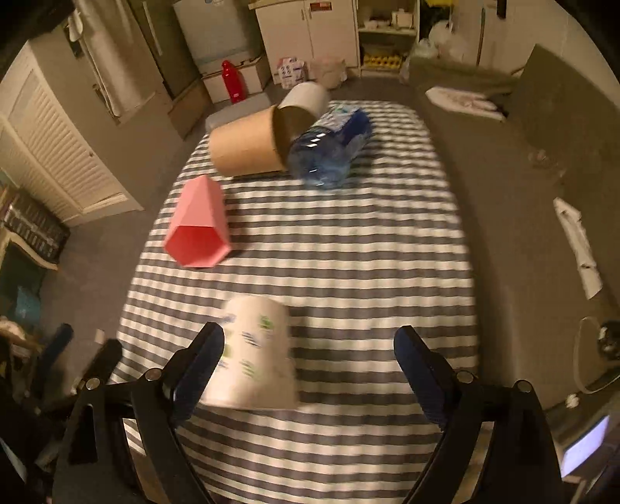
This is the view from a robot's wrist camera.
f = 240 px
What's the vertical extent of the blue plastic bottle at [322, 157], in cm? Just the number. 6.5
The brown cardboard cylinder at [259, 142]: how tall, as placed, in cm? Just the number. 8.1
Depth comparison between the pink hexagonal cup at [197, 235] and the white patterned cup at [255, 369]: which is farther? pink hexagonal cup
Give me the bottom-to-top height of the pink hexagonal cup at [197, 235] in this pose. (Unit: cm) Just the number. 6.6
